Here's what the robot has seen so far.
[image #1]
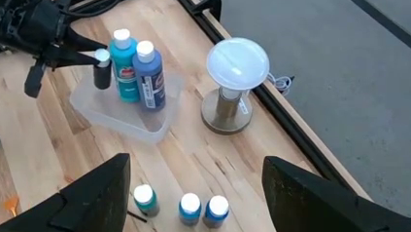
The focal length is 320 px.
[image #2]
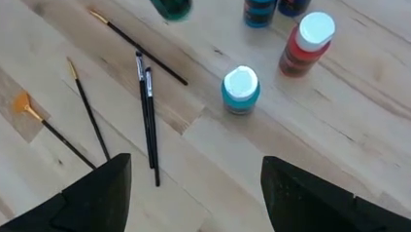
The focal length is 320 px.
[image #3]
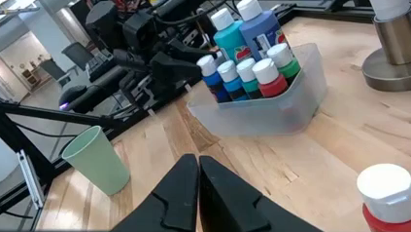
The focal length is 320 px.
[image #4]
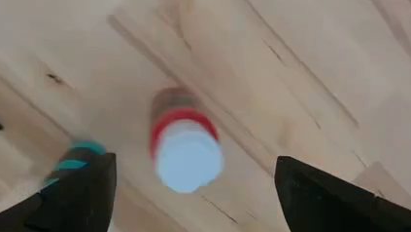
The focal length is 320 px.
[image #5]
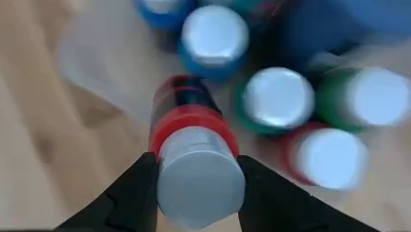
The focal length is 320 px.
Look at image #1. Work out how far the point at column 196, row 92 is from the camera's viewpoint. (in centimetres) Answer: 65.7 cm
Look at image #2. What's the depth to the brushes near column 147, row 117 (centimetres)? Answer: 36.4 cm
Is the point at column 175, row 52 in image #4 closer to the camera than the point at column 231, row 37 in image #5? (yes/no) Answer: no
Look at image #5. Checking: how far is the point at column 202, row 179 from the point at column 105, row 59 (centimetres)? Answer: 18.9 cm
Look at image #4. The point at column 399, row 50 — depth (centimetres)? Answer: 23.7 cm
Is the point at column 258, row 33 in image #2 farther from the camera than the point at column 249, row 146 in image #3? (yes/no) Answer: no
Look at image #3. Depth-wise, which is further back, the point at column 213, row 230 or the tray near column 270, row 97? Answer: the tray near column 270, row 97
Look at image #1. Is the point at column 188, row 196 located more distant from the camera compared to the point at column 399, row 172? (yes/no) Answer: no
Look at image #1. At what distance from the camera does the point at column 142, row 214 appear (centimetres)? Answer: 53.1 cm
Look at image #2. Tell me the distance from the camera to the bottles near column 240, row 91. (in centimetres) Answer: 26.2 cm
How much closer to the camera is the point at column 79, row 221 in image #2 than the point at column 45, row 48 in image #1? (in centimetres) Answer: 39.1 cm
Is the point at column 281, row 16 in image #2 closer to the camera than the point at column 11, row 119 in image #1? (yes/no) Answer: yes
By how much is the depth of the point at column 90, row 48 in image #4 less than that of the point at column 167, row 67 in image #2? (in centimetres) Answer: 16.9 cm
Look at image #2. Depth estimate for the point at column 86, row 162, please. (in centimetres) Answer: 36.8 cm
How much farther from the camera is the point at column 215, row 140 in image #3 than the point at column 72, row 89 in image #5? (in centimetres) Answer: 26.7 cm
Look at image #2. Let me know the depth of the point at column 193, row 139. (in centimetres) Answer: 36.0 cm
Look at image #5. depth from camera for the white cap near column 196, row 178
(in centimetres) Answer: 9.0 cm
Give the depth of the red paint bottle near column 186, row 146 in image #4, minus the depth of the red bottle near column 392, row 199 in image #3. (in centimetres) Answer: -5.7 cm
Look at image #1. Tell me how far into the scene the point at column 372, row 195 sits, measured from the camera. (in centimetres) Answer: 147.1 cm
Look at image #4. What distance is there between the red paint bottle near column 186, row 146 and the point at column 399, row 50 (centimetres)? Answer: 19.1 cm
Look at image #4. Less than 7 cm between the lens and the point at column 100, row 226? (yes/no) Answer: no
